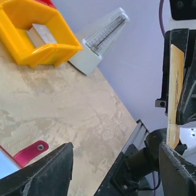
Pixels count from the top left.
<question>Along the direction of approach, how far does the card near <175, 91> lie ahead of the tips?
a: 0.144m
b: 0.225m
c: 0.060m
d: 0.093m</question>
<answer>c</answer>
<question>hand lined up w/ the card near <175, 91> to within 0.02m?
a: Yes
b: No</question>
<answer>b</answer>
